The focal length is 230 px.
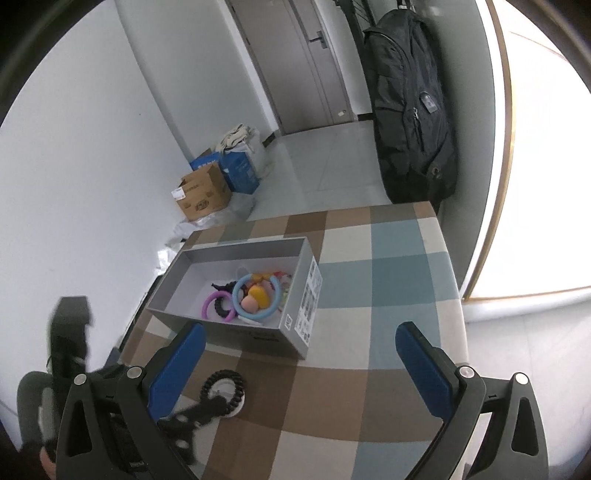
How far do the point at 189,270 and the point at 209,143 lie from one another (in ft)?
4.944

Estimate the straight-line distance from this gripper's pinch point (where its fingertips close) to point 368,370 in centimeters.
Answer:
8.7

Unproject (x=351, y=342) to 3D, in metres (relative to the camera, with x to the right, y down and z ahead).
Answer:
(0.044, 0.076, 0.190)

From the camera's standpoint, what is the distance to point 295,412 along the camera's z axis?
158 mm

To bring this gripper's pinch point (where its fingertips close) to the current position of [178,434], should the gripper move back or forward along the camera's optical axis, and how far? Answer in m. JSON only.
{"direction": "back", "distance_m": 0.026}

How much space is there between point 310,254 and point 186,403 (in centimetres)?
20.9

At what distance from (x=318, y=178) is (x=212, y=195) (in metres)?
0.638

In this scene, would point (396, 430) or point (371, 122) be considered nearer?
point (396, 430)

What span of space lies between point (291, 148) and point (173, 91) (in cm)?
116.8

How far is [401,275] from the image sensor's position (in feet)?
0.722

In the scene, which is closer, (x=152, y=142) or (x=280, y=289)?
(x=280, y=289)

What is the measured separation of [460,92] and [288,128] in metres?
2.416

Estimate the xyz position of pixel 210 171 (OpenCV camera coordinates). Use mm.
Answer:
(-472, -440, 1052)

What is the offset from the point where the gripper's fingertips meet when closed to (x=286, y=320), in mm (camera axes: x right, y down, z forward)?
(-12, 10, 32)

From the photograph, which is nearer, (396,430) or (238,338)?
(396,430)

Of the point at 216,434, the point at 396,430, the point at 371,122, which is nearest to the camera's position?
the point at 396,430

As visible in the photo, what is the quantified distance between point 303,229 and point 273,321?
0.149 meters

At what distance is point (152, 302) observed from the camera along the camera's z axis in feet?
0.739

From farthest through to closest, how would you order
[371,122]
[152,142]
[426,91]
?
[371,122]
[152,142]
[426,91]

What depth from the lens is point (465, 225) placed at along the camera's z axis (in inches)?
14.23

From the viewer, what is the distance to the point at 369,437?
0.125 meters

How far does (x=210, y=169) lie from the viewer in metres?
1.059

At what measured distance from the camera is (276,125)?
89.58 inches

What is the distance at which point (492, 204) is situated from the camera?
0.825ft

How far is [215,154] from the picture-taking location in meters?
1.170

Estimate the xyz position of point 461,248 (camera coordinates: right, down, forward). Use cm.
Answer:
(33.8, -1.7, 39.5)

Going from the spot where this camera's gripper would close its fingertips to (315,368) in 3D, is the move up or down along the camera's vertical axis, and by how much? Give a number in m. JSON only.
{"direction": "down", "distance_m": 0.061}
